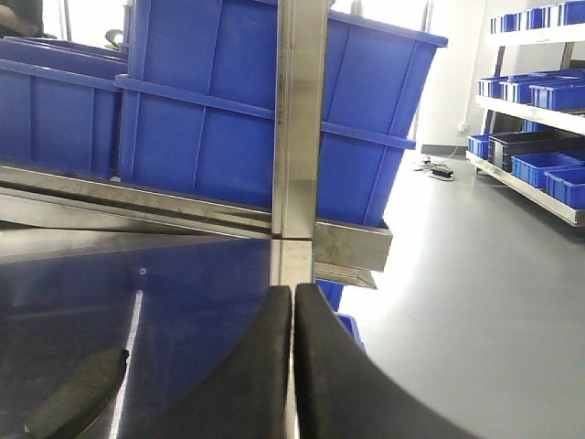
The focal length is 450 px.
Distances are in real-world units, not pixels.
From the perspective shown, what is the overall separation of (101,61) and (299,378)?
104.3 centimetres

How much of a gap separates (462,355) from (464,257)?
98.7 cm

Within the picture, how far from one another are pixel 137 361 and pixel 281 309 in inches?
12.69

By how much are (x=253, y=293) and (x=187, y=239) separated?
0.187 m

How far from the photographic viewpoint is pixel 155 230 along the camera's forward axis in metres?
0.668

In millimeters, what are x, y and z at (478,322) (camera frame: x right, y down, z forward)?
(855, 538, 2080)

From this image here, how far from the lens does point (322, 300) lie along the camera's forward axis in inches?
4.48

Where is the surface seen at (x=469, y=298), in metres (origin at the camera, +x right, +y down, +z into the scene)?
(0.888, 0.468, 2.269)

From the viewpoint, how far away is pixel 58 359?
0.379 meters

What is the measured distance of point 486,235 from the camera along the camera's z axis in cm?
304.6

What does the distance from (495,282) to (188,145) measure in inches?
86.55

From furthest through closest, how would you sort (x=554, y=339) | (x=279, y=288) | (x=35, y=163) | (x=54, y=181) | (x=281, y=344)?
(x=554, y=339) → (x=35, y=163) → (x=54, y=181) → (x=279, y=288) → (x=281, y=344)

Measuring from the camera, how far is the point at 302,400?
0.084m

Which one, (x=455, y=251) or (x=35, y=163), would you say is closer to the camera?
(x=35, y=163)

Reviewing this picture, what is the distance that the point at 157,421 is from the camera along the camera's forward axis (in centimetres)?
6.6

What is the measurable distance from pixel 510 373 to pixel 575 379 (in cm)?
24.0

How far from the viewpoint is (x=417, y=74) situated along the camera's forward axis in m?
0.680

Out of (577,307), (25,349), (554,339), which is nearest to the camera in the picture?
(25,349)

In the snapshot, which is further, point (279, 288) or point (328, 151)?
point (328, 151)

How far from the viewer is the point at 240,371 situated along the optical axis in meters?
0.079

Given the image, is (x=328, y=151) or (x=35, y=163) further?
(x=35, y=163)

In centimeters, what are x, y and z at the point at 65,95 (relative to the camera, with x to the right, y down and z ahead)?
(-36.3, -17.6, 72.8)

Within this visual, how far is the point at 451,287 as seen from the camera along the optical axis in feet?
7.783
